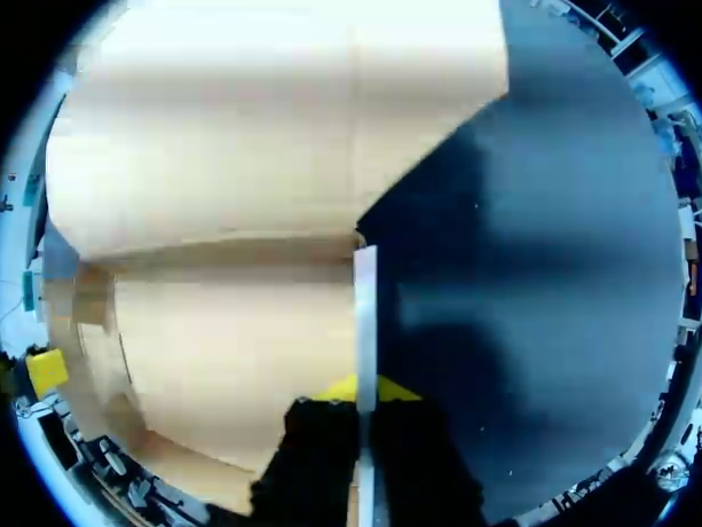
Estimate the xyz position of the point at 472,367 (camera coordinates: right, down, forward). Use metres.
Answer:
(0.059, 0.050, 0.098)

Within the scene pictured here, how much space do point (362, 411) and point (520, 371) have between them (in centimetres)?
9.3

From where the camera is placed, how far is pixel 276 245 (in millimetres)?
110

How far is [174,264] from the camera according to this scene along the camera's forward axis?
117mm

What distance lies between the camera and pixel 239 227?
4.44 inches

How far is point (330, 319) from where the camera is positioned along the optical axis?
10.5 centimetres

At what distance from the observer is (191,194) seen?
0.12m

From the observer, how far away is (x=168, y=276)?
0.12 m

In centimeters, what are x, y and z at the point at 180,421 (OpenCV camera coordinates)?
(-12.9, 11.1, 11.4)

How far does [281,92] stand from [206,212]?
85 mm

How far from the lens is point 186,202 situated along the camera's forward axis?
0.12 m

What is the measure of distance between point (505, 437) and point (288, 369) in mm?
139

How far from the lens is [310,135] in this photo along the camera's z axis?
11.3 cm

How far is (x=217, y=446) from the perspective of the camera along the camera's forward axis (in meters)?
0.11

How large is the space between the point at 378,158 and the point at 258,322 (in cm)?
9.9

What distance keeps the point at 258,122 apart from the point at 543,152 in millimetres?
172

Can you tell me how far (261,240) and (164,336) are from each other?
0.318 ft

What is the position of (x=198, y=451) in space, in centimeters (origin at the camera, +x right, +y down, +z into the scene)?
(-12.1, 13.9, 11.2)
